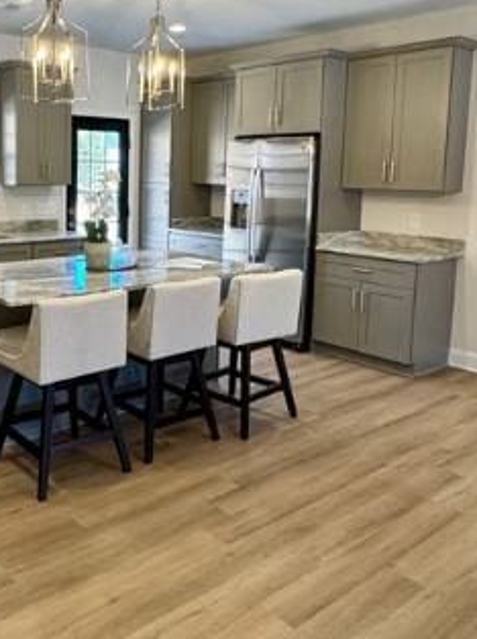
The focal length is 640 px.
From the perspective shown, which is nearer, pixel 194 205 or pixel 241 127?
pixel 241 127

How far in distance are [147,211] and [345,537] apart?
491 centimetres

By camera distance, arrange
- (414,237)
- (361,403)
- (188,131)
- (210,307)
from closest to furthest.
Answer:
(210,307)
(361,403)
(414,237)
(188,131)

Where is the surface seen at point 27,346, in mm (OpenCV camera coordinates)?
(-983, 118, 2836)

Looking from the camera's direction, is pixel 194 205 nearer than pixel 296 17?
No

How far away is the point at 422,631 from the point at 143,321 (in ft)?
5.64

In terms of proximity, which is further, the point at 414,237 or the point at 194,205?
the point at 194,205

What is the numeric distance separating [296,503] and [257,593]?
2.35ft

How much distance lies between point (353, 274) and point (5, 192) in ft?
10.6

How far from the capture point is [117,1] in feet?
14.6

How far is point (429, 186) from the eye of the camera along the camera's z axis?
523 centimetres

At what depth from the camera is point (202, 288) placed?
11.2 ft

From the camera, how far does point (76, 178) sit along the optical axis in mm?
6382

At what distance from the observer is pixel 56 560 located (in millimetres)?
2531

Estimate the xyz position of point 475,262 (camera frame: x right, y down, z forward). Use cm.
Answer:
(176, -49, 542)

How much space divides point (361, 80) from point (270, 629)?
173 inches

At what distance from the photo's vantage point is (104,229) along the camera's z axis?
3696 mm

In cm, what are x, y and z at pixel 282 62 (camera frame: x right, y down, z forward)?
(35, -225, 551)

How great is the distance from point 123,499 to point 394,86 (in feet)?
12.8

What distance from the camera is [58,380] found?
288cm

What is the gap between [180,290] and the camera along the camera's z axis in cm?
330

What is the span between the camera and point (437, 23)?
5248 mm

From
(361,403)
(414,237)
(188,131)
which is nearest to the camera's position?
(361,403)
